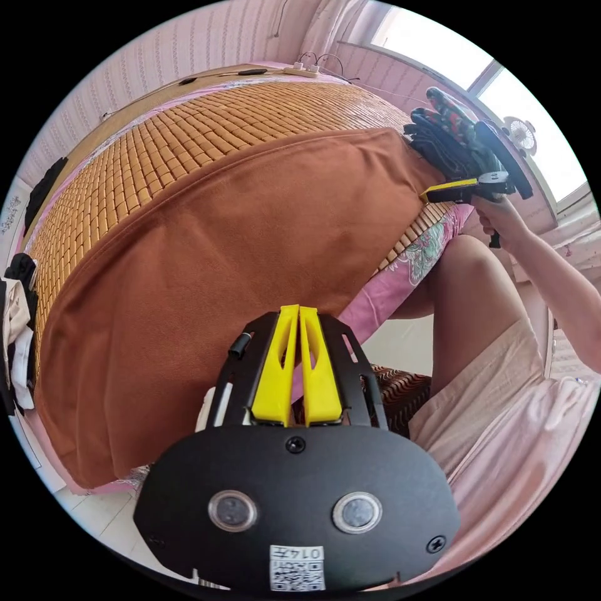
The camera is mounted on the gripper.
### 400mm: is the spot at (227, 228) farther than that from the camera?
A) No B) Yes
A

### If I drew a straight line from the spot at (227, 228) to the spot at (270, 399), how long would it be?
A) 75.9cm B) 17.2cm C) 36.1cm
B

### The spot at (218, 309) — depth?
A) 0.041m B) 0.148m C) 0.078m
B

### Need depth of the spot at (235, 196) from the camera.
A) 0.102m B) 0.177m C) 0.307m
B

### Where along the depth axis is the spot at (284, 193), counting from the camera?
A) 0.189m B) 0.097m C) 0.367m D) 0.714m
A

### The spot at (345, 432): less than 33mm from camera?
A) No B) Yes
A

